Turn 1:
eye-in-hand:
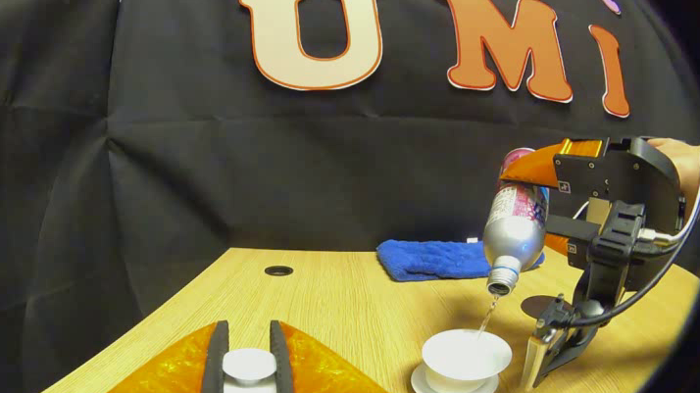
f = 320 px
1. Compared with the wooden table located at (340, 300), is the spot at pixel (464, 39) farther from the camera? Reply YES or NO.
YES.
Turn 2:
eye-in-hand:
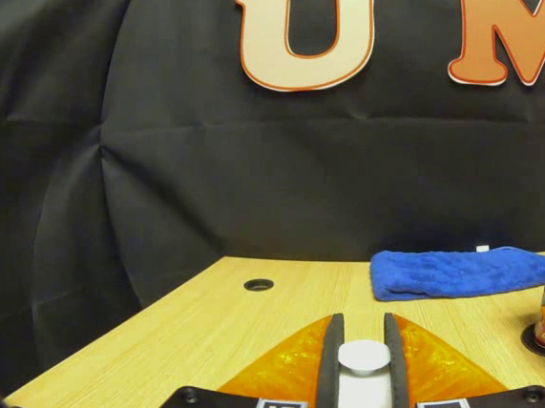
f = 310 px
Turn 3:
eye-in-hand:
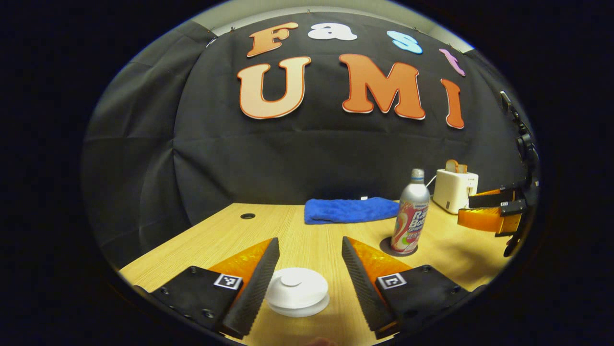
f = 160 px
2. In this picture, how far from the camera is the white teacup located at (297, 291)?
0.124 metres.
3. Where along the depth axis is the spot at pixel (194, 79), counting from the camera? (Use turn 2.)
0.618 metres.
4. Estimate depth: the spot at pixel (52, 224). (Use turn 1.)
0.363 metres.
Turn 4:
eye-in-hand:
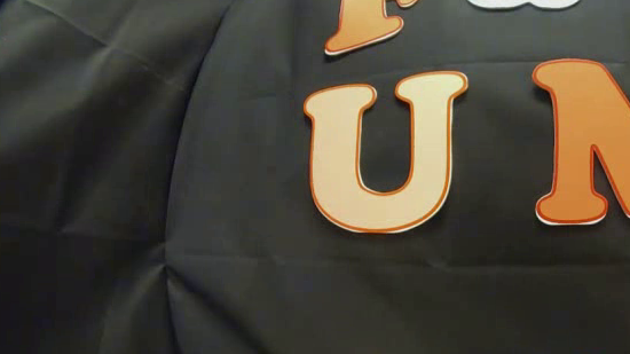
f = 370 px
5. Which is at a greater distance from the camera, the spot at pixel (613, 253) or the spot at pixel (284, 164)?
The spot at pixel (284, 164).
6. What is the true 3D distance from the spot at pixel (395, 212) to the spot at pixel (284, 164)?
0.265 metres.
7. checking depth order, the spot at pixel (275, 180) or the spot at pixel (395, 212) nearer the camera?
The spot at pixel (395, 212).
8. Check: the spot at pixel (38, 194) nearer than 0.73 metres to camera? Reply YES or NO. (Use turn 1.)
YES.
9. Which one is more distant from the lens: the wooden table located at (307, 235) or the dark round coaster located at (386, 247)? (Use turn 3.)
The wooden table.
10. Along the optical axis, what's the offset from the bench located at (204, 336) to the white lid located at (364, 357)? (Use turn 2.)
-0.290 metres.
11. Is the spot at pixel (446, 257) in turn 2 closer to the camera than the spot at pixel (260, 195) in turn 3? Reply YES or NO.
YES.
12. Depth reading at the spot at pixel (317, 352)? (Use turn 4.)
0.666 metres.
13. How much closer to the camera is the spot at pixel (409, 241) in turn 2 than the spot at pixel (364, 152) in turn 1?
0.098 metres.
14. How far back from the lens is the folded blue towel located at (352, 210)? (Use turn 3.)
0.499 metres.
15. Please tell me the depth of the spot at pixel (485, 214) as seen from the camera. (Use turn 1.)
0.719 metres.
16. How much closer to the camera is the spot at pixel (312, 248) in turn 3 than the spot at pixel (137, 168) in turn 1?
0.261 metres.
